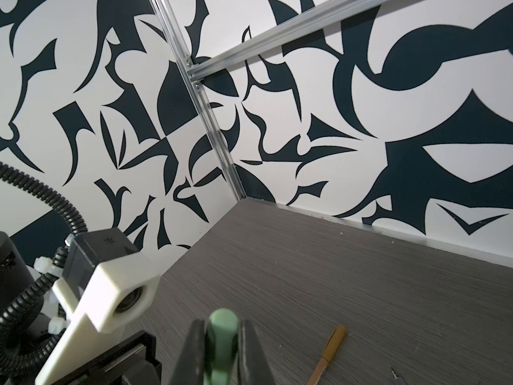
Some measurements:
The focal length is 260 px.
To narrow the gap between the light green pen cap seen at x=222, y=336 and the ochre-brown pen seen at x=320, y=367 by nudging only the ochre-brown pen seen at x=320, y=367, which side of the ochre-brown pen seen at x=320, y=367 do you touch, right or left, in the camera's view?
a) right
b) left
a) right

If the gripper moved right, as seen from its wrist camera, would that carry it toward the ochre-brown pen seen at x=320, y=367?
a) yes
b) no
a) yes

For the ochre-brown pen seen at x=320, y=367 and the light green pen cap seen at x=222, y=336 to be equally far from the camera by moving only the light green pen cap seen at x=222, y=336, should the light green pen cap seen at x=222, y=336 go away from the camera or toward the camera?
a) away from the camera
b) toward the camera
a) away from the camera

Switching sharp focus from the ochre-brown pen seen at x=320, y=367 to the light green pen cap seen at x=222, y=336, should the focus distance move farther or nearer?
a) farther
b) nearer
b) nearer

